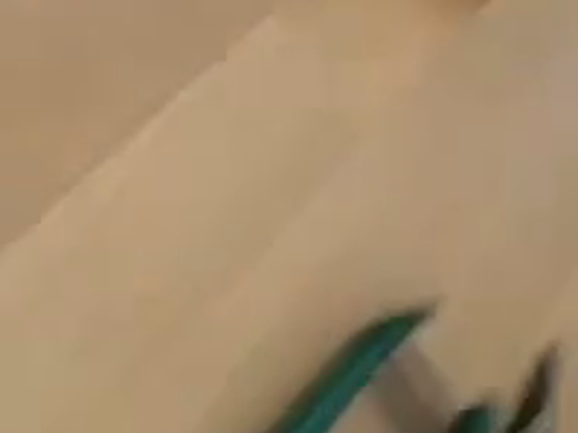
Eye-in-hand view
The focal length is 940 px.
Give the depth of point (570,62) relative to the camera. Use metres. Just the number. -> 0.361
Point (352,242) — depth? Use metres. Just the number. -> 0.290
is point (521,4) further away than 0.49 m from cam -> nope
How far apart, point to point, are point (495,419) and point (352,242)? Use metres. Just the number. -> 0.078
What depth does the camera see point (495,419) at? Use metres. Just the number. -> 0.305
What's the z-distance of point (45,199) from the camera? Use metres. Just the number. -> 0.242
